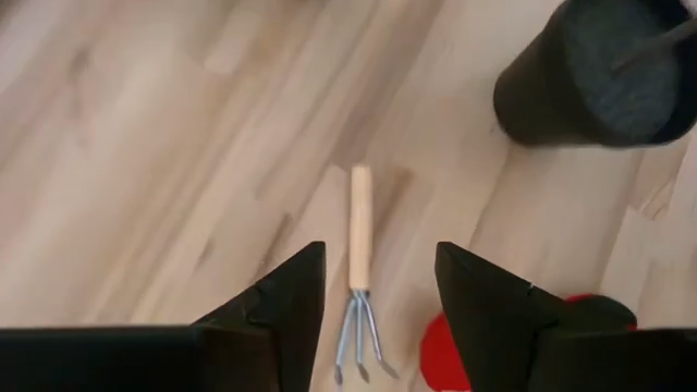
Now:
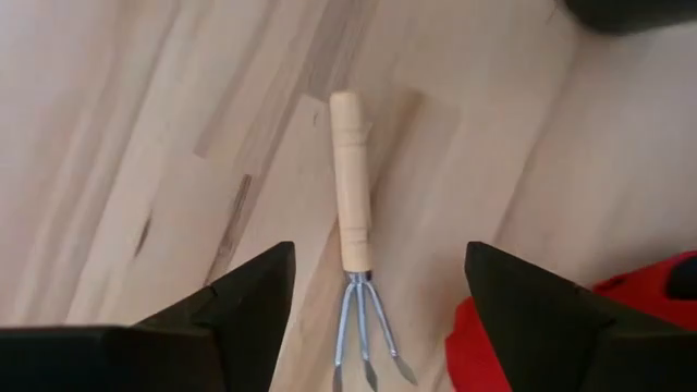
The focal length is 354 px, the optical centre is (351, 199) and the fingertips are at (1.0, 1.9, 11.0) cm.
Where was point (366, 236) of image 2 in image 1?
[368, 263]
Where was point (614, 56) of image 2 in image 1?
[534, 162]
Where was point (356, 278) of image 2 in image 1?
[358, 294]
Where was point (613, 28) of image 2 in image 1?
[532, 143]
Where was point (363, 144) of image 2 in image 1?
[371, 200]
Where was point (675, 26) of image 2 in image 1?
[571, 148]
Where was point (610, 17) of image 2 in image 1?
[531, 137]
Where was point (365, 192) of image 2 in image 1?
[370, 233]
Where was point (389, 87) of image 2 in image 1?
[389, 165]
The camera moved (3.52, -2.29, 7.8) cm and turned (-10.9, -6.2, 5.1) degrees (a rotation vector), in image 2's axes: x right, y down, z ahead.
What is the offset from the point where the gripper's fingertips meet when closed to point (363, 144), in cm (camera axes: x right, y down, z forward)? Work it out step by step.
Match in image 1: (371, 200)
Lens distortion: small
Corrected for the turn = (371, 200) rotated by (10.9, 6.2, -5.1) degrees = (408, 128)
Shift in x = 408 − 363 = 45 px
Pixels from centre = 408 − 351 = 57 px
Depth = (focal length × move right − pixels from centre × move ahead) / shift = (354 × 3.52 − 57 × 7.8) / 45 = (1246.08 − 444.6) / 45 = 801.48 / 45 = 17.8 cm
Right of the camera = (x − centre x) × depth / focal length = (363 − 351) × 17.8 / 354 = 0.6 cm
Down from the camera = (y − centre y) × depth / focal length = (144 − 199) × 17.8 / 354 = -2.8 cm
Offset = (right, down, depth) − fingertips = (0.6, -2.8, 17.8) − (1.0, 1.9, 11.0) = (-0.4, -4.7, 6.8) cm
Between the fingers? no
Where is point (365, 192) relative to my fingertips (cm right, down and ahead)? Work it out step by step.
Match in image 1: (370, 233)
Lens distortion: small
Corrected for the turn = (370, 233) rotated by (10.9, 6.2, -5.1) degrees = (409, 162)
Shift in x = 409 − 365 = 44 px
Pixels from centre = 409 − 351 = 58 px
Depth = (focal length × move right − pixels from centre × move ahead) / shift = (354 × 3.52 − 58 × 7.8) / 44 = (1246.08 − 452.4) / 44 = 793.68 / 44 = 18.0 cm
Right of the camera = (x − centre x) × depth / focal length = (365 − 351) × 18.0 / 354 = 0.7 cm
Down from the camera = (y − centre y) × depth / focal length = (192 − 199) × 18.0 / 354 = -0.4 cm
Offset = (right, down, depth) − fingertips = (0.7, -0.4, 18.0) − (1.0, 1.9, 11.0) = (-0.3, -2.3, 7.0) cm
Between the fingers? no
